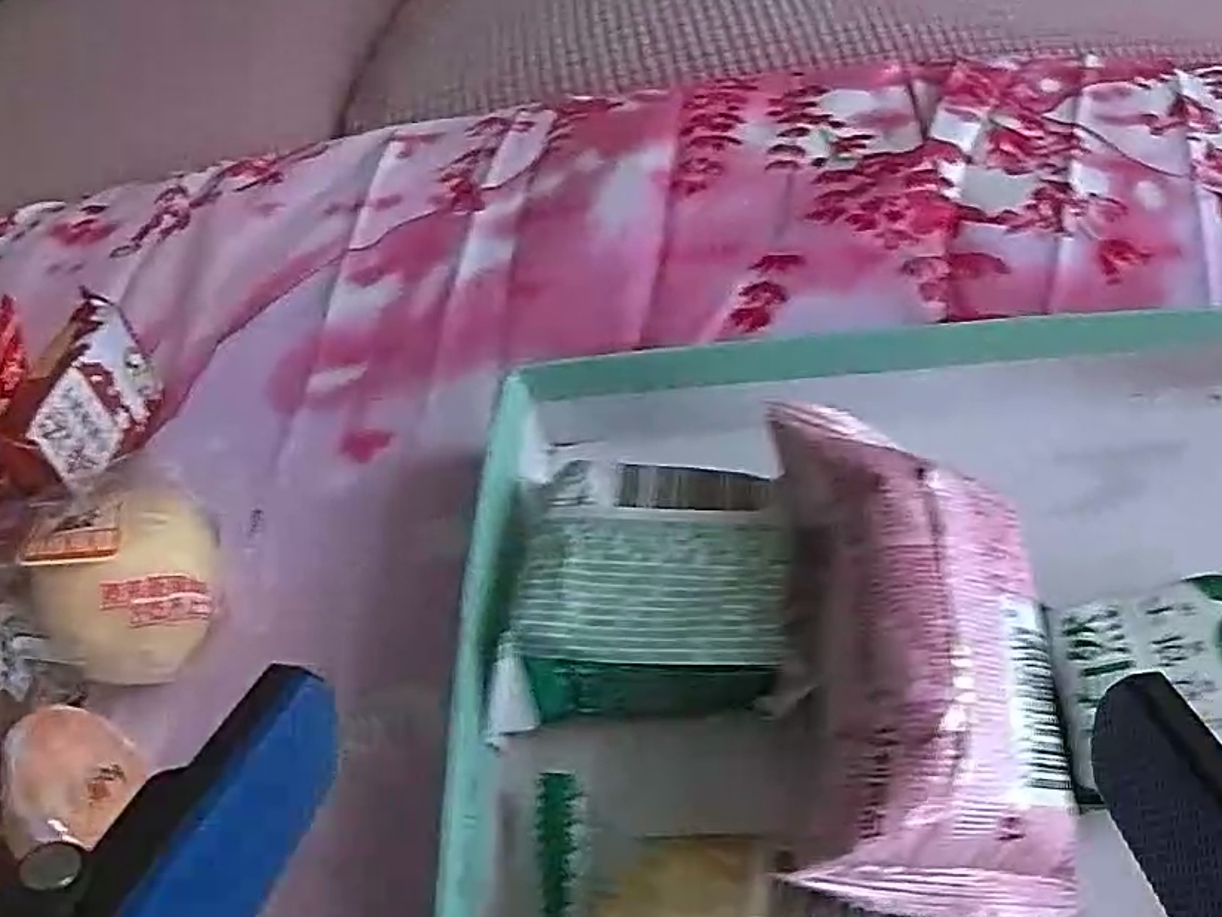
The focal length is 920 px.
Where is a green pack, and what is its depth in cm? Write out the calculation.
Pixel: (647, 615)
Opposite edges: (514, 591), (787, 601)
Apparent size = √((787 - 514)² + (601 - 591)²) = 273 px
Actual size ≈ 5.7 cm
Distance from the camera = focal length × actual size / apparent size = 920 × 5.7 / 273 = 19.2 cm
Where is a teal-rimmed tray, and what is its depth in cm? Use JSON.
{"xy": [988, 337], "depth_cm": 23.0}
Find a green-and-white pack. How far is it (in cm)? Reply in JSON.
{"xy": [1216, 666], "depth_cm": 16.0}
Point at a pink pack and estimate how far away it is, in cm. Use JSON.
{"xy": [920, 678], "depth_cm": 15.0}
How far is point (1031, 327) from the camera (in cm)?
22.8
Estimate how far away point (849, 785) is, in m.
0.145
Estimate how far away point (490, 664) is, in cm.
18.7
